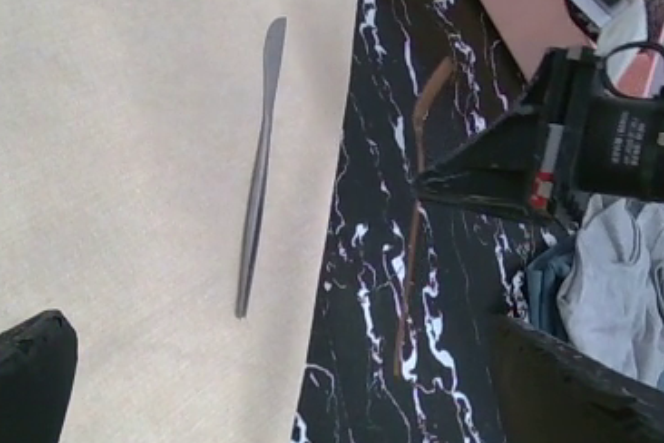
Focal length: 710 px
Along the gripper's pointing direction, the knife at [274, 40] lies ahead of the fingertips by 0.338 metres.
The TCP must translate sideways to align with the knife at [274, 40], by 0.014 metres left.
